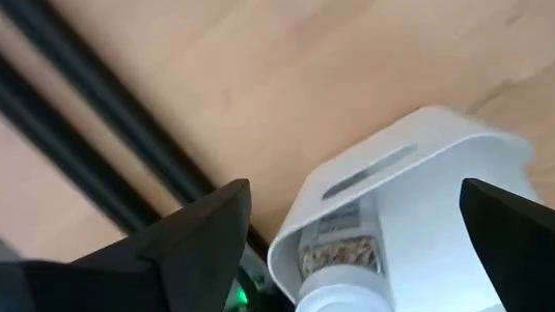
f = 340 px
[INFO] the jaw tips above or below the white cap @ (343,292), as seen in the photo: above
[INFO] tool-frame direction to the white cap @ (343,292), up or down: down
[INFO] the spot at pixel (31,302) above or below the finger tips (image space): below
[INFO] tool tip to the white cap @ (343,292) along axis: 11 mm
